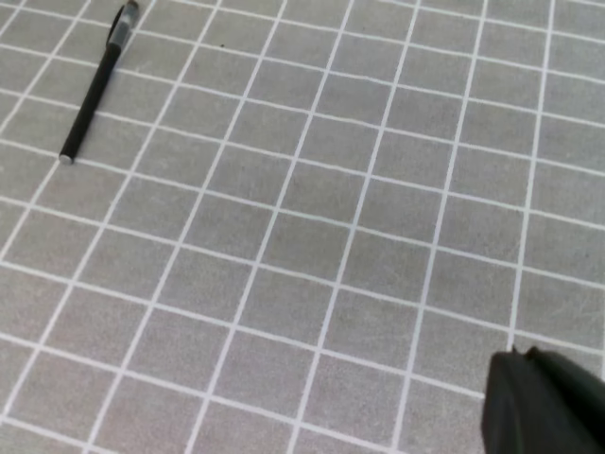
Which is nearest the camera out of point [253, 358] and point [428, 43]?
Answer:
Point [253, 358]
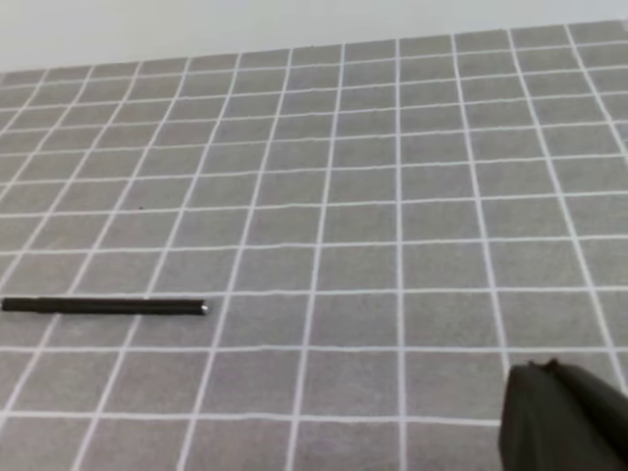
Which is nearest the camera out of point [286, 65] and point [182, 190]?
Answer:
Point [182, 190]
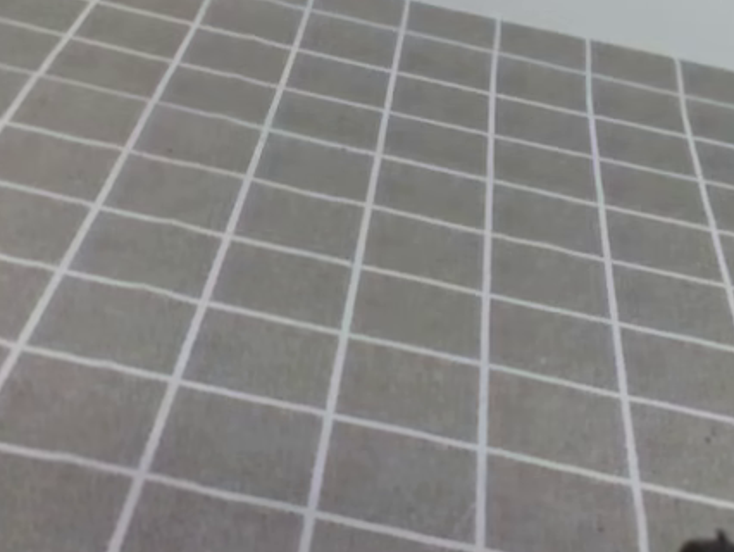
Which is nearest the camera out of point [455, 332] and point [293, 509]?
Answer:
Point [293, 509]
